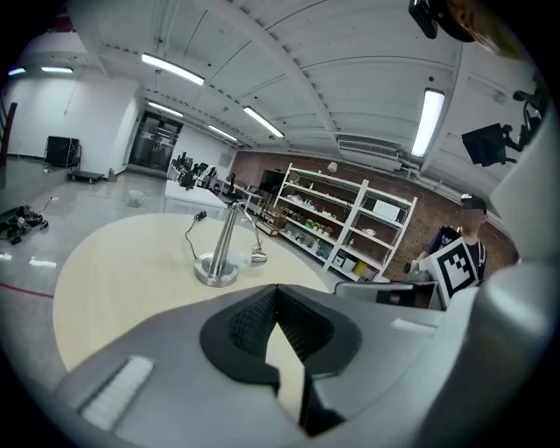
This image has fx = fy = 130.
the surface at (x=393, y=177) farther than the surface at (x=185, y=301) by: 2.07m
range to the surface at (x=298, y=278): 0.57m
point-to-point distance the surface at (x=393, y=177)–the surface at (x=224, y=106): 4.74m
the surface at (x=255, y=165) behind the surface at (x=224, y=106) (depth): 2.55m
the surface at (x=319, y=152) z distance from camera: 3.52m
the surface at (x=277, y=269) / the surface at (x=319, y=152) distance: 3.92m
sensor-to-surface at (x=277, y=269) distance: 0.60m
